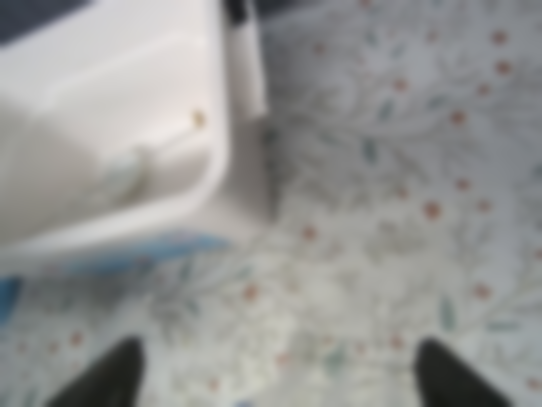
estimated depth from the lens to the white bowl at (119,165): 412 mm
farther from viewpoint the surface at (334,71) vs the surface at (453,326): the surface at (334,71)
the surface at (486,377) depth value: 232 mm
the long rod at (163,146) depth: 419 mm
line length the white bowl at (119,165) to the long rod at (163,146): 64 mm
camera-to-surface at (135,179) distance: 394 mm
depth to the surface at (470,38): 321 mm
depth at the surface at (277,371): 286 mm
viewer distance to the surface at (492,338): 238 mm
